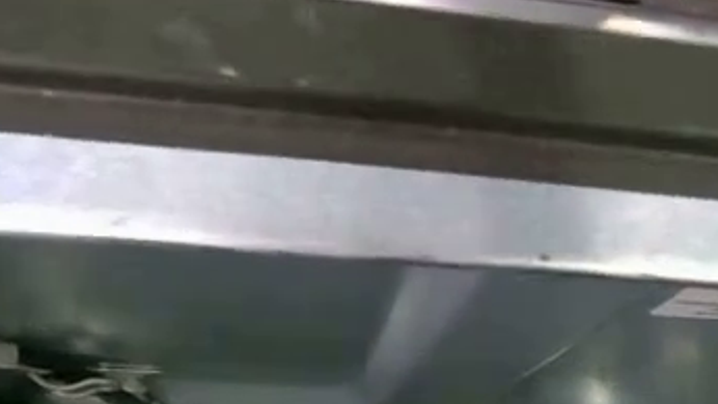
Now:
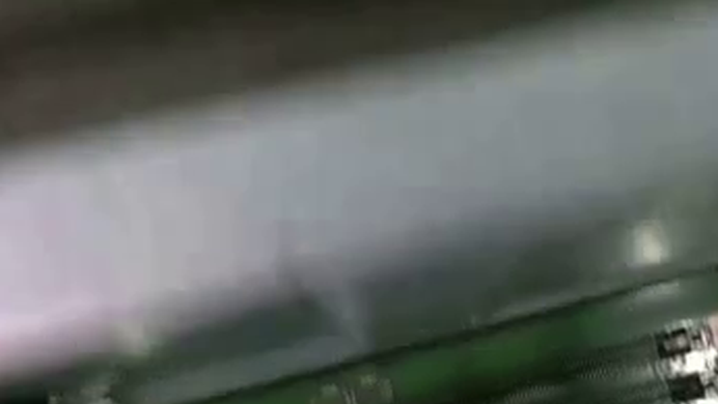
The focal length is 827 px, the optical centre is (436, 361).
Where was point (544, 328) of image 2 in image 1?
out of view
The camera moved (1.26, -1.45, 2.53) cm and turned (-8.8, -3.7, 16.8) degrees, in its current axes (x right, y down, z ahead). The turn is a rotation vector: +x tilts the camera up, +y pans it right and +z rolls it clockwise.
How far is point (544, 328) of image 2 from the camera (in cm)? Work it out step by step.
Match in image 1: out of view, so can't triangulate
Depth ~ 18.0 cm
